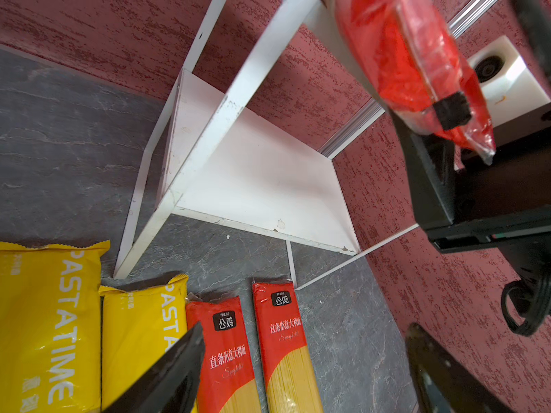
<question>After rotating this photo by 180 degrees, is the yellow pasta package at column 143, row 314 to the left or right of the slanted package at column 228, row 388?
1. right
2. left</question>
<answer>1</answer>
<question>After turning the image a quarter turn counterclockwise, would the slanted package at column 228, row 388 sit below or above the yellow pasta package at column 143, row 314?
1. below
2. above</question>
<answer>2</answer>
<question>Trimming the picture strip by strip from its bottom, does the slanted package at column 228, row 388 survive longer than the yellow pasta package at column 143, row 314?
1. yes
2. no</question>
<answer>2</answer>
